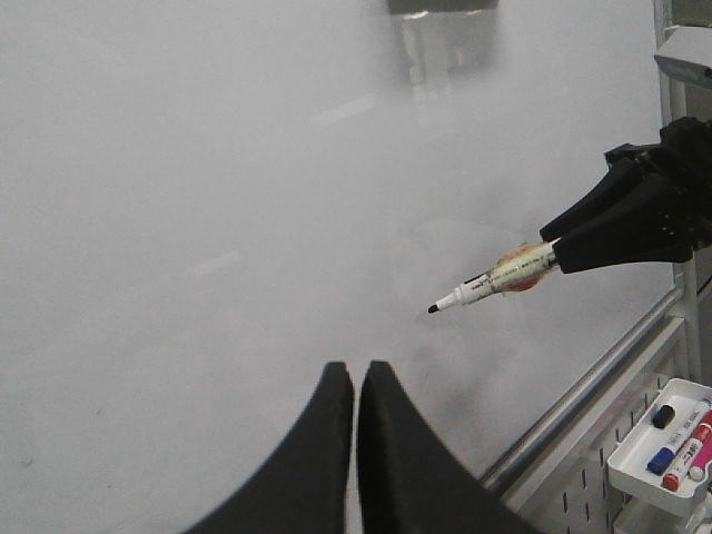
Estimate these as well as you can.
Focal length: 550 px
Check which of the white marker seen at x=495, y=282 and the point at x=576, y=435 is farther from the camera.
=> The point at x=576, y=435.
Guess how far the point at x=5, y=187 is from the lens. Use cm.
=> 21.5 centimeters.
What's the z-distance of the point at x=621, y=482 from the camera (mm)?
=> 586 millimeters.
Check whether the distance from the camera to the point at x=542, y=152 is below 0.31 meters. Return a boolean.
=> False
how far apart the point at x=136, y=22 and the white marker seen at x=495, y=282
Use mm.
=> 242 millimeters.
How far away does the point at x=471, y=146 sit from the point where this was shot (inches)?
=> 15.8 inches.
